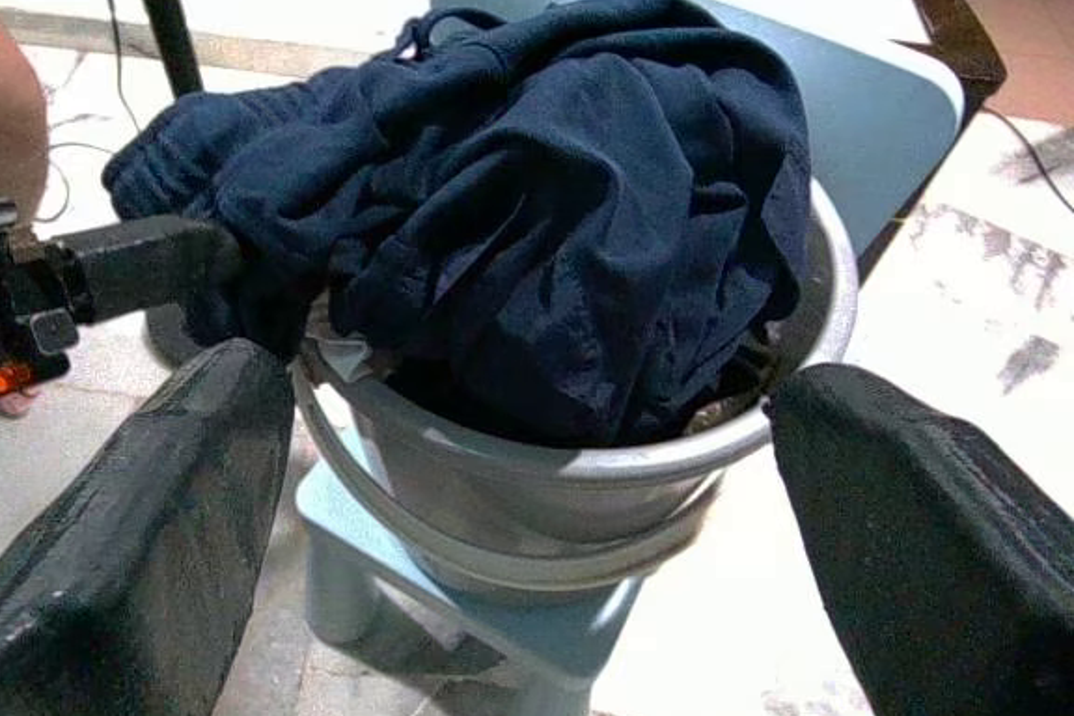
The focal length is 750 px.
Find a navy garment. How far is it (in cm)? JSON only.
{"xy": [549, 206], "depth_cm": 30.3}
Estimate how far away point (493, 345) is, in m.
0.314
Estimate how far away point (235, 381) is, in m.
0.086
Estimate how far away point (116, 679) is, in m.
0.060
